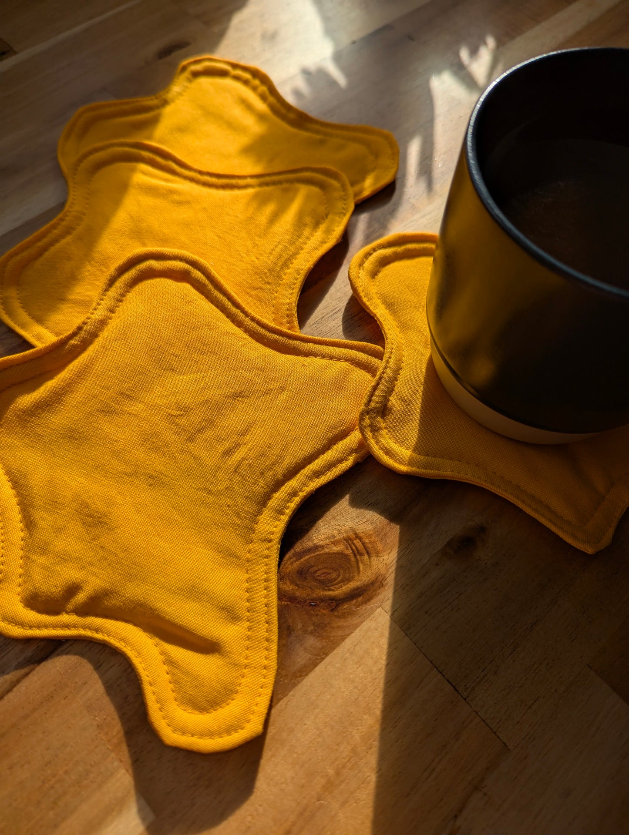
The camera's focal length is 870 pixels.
- What is the true length of the mustard yellow fabric coaster seen at column 236, row 129, not its size in pixels?
- 12.3 cm
- i need the depth for the mustard yellow fabric coaster seen at column 236, row 129
- 33.5 cm
